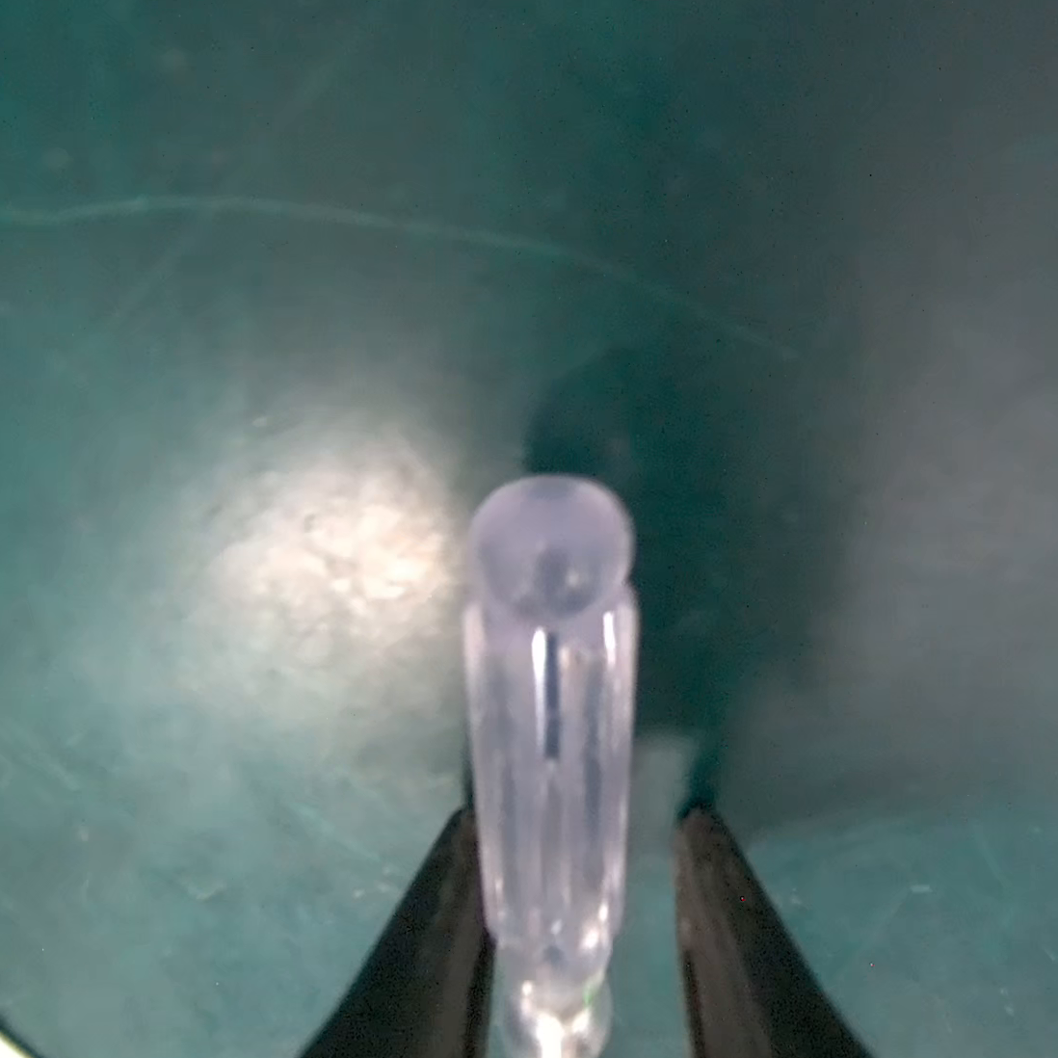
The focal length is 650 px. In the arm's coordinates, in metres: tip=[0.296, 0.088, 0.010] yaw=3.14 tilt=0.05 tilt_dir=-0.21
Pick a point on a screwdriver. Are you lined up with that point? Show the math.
Screwdriver: pixel (551, 717)
Spot straight below the gripper: (569, 852)
Error right in the image ≈ -0.002 m
Error up in the image ≈ 0.026 m
Image right, in the arm's axes = (cos(yaw), sin(yaw)) = (cos(3.14), sin(3.14)) = (-1.000, 0.002)
Image up, in the arm's axes = (-sin(yaw), cos(yaw)) = (-0.002, -1.000)
Move = error right * image right + error up * image up = -0.002 * (-1.000, 0.002) + 0.026 * (-0.002, -1.000) = (0.002, -0.026) m
Target = tip + move = (0.296, 0.088) + (0.002, -0.026) = (0.298, 0.062) m
Length of the move = sqrt(0.002^2 + (-0.026)^2) = 0.026 m
Lined up (within 0.02 m)? 0.026 >= 0.02, so no
